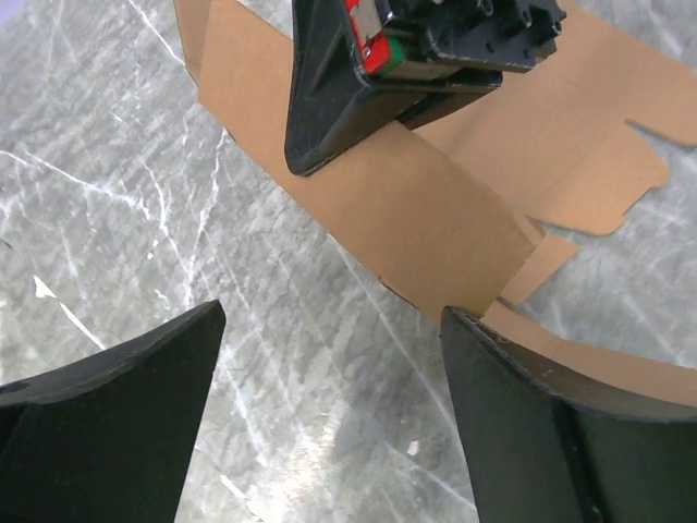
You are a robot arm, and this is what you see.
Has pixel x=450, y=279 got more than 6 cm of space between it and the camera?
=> yep
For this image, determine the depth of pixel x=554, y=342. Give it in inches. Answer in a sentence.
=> The distance between the lens and pixel x=554, y=342 is 9.6 in.
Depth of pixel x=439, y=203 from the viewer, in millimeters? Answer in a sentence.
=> Seen from the camera, pixel x=439, y=203 lies at a depth of 145 mm.
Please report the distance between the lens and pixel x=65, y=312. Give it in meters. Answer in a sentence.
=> The z-distance from the camera to pixel x=65, y=312 is 0.311 m.
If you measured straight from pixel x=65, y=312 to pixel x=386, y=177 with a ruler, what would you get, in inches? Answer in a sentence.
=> A string stretched from pixel x=65, y=312 to pixel x=386, y=177 would measure 11.0 in.
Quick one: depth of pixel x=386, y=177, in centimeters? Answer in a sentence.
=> Pixel x=386, y=177 is at a depth of 15.4 cm.
